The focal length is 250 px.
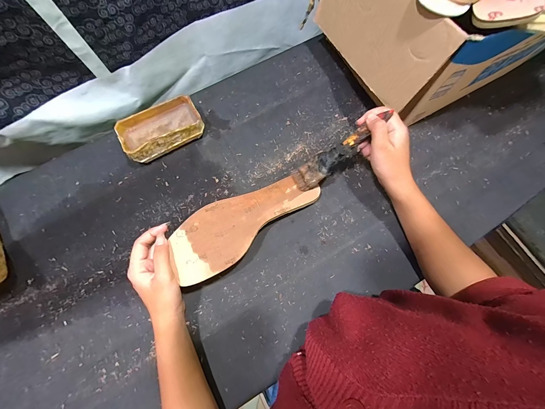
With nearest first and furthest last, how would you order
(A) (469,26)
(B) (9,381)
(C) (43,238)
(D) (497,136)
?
(A) (469,26) → (B) (9,381) → (C) (43,238) → (D) (497,136)

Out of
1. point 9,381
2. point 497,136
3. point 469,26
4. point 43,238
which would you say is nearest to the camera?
point 469,26

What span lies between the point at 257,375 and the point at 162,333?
0.454 feet

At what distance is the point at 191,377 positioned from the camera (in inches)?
11.84

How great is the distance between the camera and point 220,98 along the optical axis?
18.06 inches

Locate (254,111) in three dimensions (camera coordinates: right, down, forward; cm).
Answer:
(-3.3, -16.6, 45.3)

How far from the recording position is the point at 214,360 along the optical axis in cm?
34.2

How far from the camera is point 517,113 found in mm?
452

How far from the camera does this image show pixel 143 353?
0.346m

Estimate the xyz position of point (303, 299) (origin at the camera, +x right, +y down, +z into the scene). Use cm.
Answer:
(4.4, 13.5, 36.1)

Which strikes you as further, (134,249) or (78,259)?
(78,259)

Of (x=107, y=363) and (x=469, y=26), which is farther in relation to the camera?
(x=107, y=363)

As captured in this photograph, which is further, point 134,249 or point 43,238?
point 43,238

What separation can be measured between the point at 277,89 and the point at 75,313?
0.478 m

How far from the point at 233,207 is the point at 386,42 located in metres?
0.307

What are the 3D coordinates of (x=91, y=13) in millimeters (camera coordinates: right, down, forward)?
(-310, -328, 435)

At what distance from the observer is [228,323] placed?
1.164ft

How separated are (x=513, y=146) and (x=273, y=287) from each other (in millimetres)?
468

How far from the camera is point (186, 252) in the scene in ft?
1.067

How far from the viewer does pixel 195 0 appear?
1.753ft

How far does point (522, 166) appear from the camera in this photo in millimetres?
422

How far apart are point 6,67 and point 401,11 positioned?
0.639 metres

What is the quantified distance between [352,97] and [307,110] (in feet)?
0.319
